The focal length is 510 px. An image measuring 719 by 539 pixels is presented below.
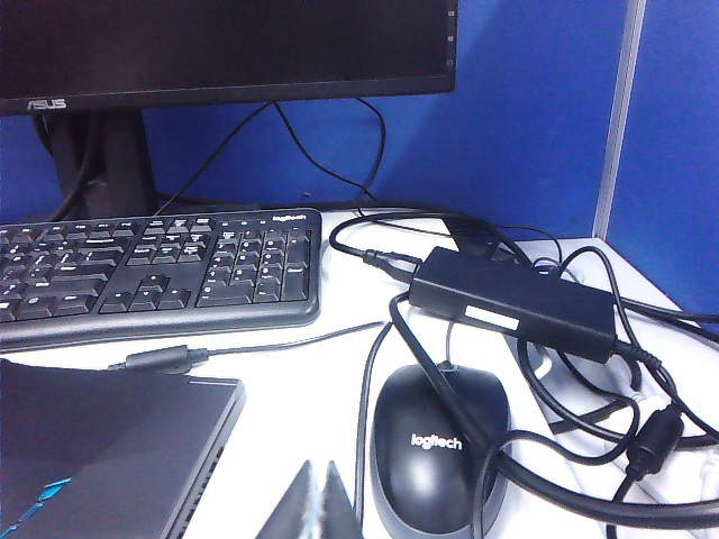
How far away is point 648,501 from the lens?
0.25 meters

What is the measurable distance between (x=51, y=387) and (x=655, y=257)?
0.50 metres

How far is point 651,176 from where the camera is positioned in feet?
1.62

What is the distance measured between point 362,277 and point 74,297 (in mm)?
207

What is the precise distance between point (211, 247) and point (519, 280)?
0.24 metres

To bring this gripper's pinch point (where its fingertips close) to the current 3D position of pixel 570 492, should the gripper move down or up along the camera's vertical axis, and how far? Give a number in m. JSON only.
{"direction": "down", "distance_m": 0.032}

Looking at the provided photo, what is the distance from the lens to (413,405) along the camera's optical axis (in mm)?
222

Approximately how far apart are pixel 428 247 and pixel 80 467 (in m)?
0.32

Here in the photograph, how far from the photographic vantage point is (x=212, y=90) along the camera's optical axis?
1.237ft

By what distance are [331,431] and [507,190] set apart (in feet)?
1.32

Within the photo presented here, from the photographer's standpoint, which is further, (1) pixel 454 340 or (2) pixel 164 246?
(2) pixel 164 246

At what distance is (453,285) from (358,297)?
0.08 metres

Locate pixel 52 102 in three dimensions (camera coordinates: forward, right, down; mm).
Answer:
(378, -231, -122)

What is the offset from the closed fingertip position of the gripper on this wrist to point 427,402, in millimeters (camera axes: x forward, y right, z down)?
(127, 36, 22)

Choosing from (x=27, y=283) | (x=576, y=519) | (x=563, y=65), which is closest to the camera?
(x=576, y=519)

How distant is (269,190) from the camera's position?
0.56 m

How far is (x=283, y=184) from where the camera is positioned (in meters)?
0.56

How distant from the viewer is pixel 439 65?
0.38 metres

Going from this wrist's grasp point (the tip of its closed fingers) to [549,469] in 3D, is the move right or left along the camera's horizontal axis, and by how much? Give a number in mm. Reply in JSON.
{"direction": "right", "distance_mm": 91}

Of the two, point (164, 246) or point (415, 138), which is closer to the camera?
point (164, 246)

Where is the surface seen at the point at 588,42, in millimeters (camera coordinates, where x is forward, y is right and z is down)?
(510, 220, -224)

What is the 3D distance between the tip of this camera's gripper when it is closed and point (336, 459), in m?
0.15

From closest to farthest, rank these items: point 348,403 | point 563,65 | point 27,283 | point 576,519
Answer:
point 576,519, point 348,403, point 27,283, point 563,65

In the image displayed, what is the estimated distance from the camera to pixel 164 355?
0.30m

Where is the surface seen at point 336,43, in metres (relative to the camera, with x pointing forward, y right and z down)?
(0.368, -0.021, -0.161)

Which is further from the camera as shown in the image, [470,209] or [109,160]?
[470,209]

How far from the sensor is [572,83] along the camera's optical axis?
0.53 meters
